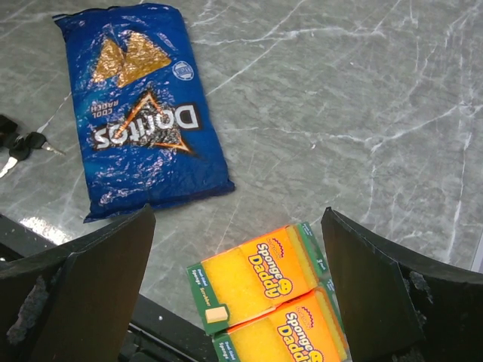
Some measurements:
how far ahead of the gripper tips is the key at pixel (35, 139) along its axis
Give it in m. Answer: roughly 0.207m
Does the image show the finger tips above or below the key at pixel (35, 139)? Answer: below
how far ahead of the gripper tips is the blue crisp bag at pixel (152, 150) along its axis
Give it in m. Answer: roughly 0.180m
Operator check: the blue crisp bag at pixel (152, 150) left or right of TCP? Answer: left
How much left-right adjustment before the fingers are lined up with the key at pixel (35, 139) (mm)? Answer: left 278mm
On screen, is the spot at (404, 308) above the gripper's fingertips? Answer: no
